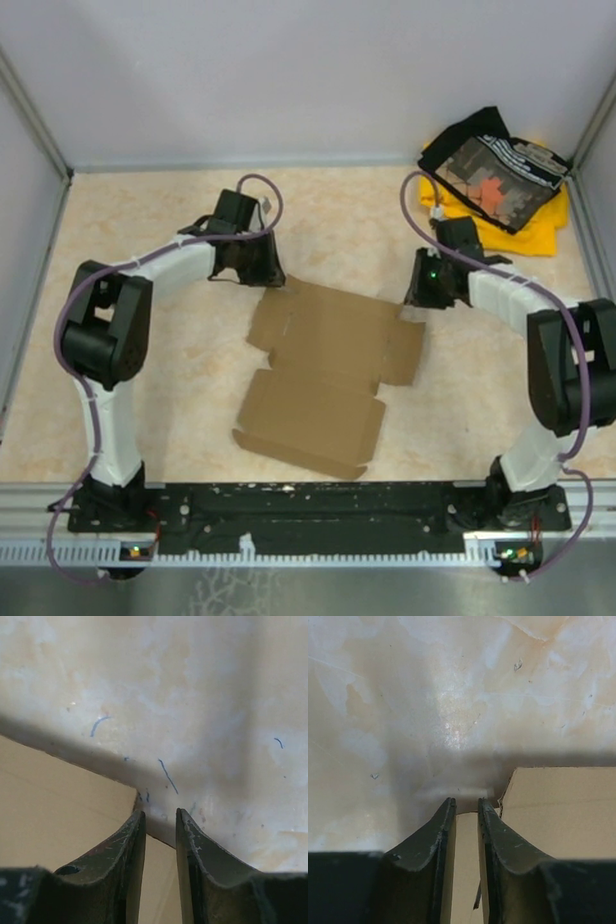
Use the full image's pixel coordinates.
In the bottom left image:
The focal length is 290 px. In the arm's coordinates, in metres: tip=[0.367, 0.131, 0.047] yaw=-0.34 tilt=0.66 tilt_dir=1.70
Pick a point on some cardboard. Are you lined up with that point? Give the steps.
Cardboard: pixel (20, 800)
Going straight down, the gripper lands at: (178, 795)
Offset right in the image ≈ -0.119 m
Offset up in the image ≈ -0.017 m
Image right, in the arm's axes = (cos(yaw), sin(yaw)) = (cos(-0.34), sin(-0.34)) = (0.943, -0.333)
Image up, in the arm's axes = (-sin(yaw), cos(yaw)) = (0.333, 0.943)
Move = offset right × image right + offset up × image up = -0.119 × (0.943, -0.333) + (-0.017) × (0.333, 0.943) = (-0.118, 0.024) m
Goal = tip + move = (0.367, 0.131) + (-0.118, 0.024) = (0.249, 0.155) m
Length of the move = √((-0.118)² + 0.024²) = 0.120 m
Lined up (within 0.02 m)? 0.120 ≥ 0.02, so no
